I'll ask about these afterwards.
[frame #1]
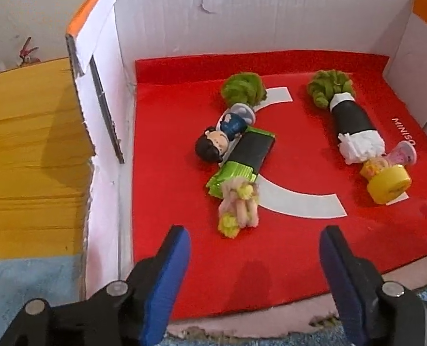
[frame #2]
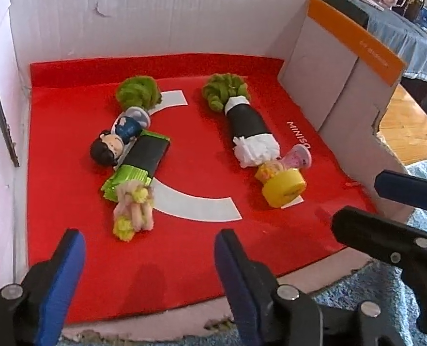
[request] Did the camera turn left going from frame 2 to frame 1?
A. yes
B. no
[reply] A
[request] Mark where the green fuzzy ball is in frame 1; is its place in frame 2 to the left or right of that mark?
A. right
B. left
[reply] B
